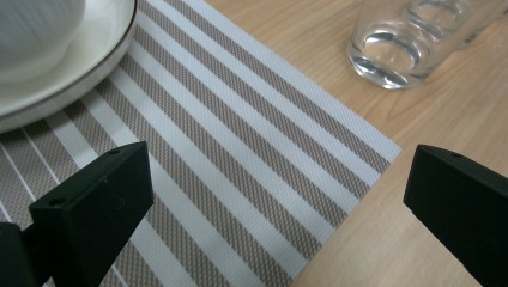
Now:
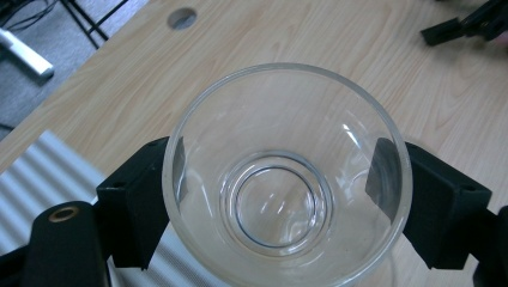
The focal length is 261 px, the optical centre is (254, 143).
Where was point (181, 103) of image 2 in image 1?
out of view
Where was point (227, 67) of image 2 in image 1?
out of view
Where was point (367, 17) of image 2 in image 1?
out of view
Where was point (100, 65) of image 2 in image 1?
out of view
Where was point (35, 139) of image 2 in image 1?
out of view
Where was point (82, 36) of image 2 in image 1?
out of view
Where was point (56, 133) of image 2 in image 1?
out of view
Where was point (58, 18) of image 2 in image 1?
out of view
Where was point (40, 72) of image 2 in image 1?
out of view
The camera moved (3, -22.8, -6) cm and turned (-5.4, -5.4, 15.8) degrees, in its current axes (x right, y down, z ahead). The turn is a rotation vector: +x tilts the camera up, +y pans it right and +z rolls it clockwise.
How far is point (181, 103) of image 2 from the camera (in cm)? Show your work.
Same point in image 1: out of view, so can't triangulate
Depth by eye ≈ 34.8 cm
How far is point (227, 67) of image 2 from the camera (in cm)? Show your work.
Same point in image 1: out of view, so can't triangulate
Depth by eye ≈ 36.0 cm
